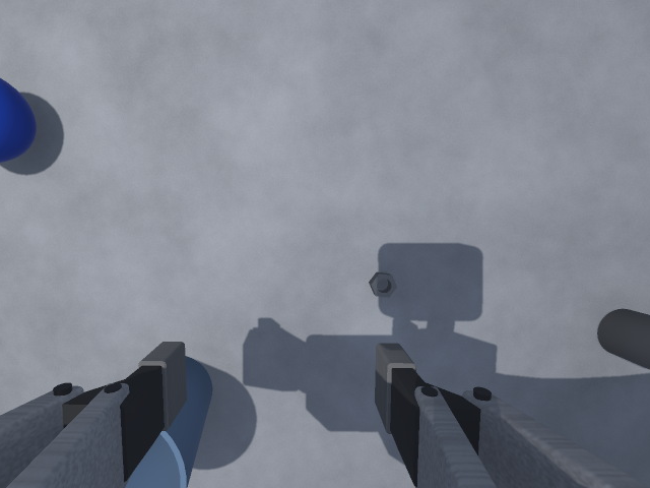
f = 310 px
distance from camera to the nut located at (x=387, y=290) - 22.4 centimeters
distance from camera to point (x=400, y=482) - 24.0 centimeters
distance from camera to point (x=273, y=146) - 21.5 centimeters
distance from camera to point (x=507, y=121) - 22.7 centimeters
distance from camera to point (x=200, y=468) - 22.7 centimeters
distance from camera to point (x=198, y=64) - 20.7 centimeters
